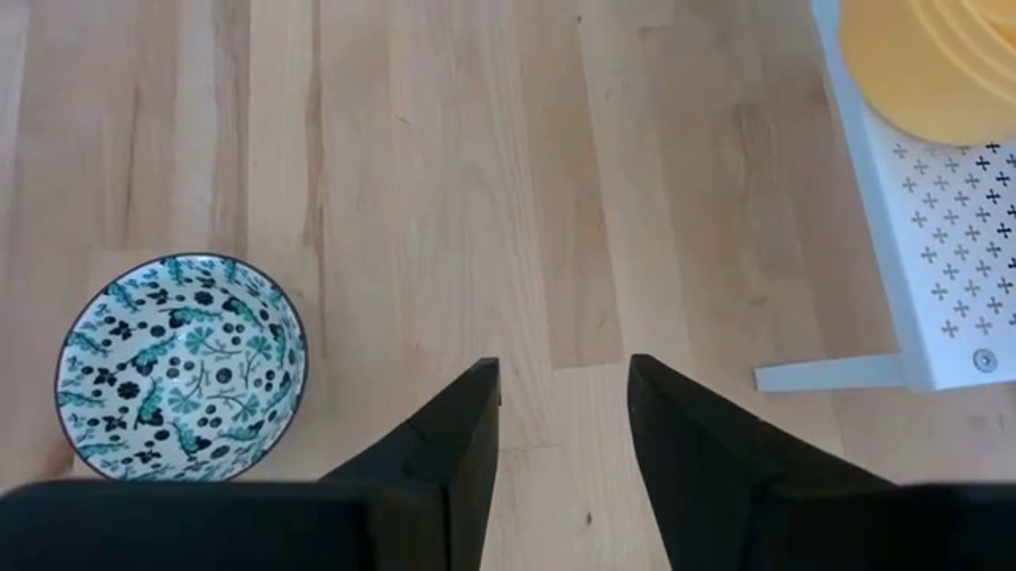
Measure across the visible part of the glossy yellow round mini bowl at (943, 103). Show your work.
Physical size ≈ 3.7 cm
Edges: (879, 112), (955, 44)
Size in the image = sqrt((955 - 879)^2 + (112 - 44)^2) = 102 px
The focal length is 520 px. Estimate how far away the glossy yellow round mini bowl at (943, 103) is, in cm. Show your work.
Depth = focal length * physical size / size in the image = 520 * 3.7 / 102 = 18.9 cm
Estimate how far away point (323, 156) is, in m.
0.341
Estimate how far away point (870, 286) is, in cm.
36.3
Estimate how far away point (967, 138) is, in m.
0.202
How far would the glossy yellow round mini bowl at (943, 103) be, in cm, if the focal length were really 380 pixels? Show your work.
Depth = focal length * physical size / size in the image = 380 * 3.7 / 102 = 13.8 cm
